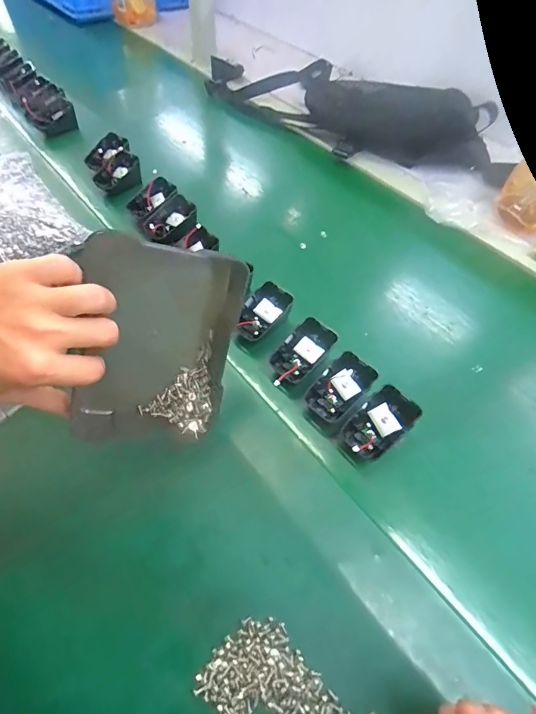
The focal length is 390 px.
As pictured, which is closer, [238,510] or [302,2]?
[238,510]

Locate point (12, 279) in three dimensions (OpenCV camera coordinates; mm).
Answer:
(-155, -47, 238)

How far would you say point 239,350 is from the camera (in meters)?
0.45

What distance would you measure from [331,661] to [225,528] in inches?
4.63

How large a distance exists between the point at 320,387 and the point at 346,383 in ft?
0.08

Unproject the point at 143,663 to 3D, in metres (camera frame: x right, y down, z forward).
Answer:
(-0.087, 0.215, 0.275)

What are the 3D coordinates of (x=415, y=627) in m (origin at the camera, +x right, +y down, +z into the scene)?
(0.110, 0.201, 0.291)

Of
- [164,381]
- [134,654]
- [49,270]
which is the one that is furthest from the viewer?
[164,381]

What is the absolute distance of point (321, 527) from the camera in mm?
321

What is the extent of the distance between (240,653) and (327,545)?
0.10 metres

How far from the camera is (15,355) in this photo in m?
0.24

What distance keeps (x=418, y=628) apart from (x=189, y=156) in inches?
48.15

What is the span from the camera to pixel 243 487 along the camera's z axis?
34.1 centimetres

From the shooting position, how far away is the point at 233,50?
0.91 metres

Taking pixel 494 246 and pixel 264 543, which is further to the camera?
pixel 494 246

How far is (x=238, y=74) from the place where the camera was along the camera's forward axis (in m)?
0.79

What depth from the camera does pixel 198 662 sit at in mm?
274

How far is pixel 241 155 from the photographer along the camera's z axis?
35.25 inches

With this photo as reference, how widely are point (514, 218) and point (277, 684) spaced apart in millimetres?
611

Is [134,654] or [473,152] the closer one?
[134,654]

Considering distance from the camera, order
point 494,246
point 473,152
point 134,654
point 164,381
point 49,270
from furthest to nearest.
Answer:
point 473,152 → point 494,246 → point 164,381 → point 134,654 → point 49,270

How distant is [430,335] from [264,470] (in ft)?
1.93

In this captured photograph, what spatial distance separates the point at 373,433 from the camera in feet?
1.20
